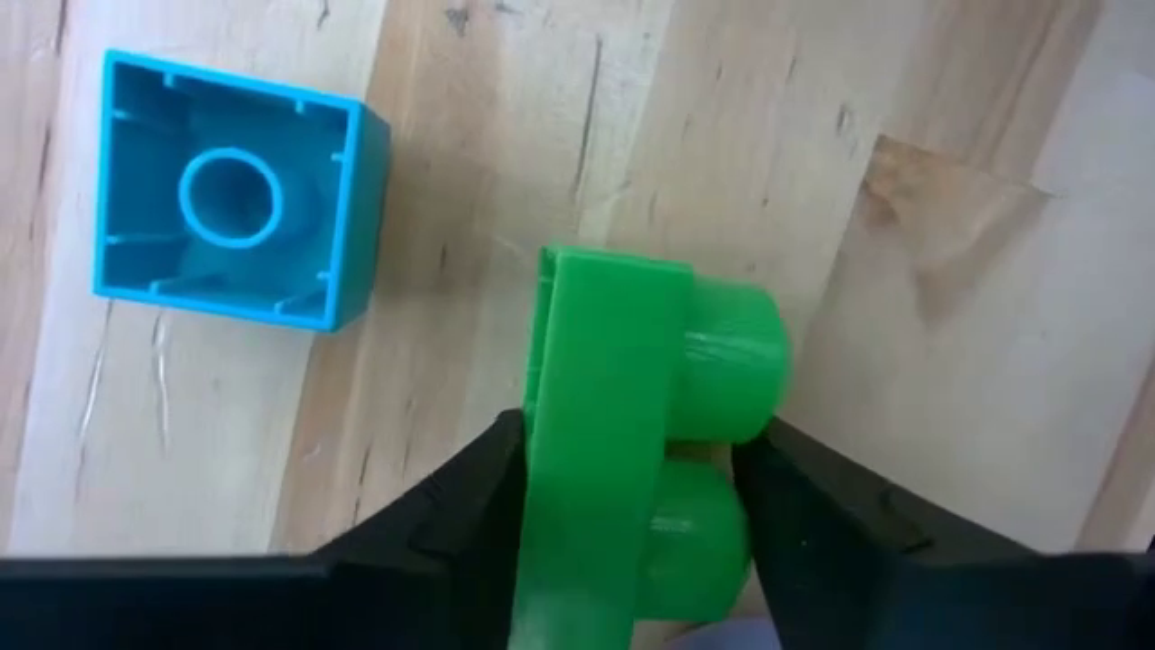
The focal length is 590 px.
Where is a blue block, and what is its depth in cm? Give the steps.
Pixel: (246, 159)
Opposite edges: (215, 312), (253, 80)
Size in the image = sqrt((253 - 215)**2 + (312 - 80)**2) = 235 px
Real size ~ 3.1 cm
Depth = focal length * real size / size in the image = 590 * 3.1 / 235 = 7.8 cm
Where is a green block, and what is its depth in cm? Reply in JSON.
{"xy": [659, 349], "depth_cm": 8.2}
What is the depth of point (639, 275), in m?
0.080
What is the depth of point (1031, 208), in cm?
11.2
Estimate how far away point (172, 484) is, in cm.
10.5
